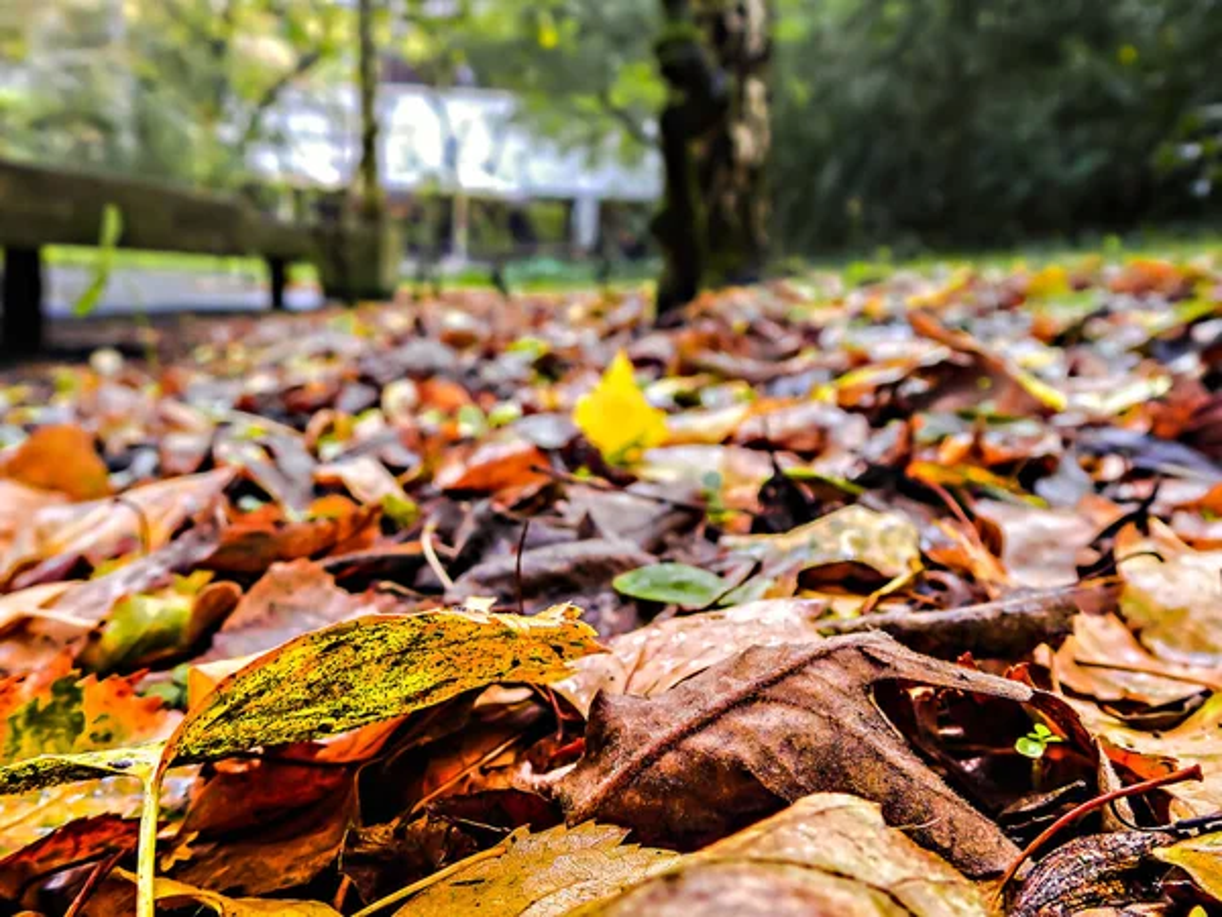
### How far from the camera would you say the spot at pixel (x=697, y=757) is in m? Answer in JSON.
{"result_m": 0.222}

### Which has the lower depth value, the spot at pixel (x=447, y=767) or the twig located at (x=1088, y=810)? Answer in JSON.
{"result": "twig located at (x=1088, y=810)"}

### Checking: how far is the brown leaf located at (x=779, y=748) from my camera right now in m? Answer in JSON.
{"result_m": 0.220}

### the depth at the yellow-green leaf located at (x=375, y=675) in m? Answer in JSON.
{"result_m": 0.228}

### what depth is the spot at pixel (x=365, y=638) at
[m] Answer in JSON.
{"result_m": 0.223}

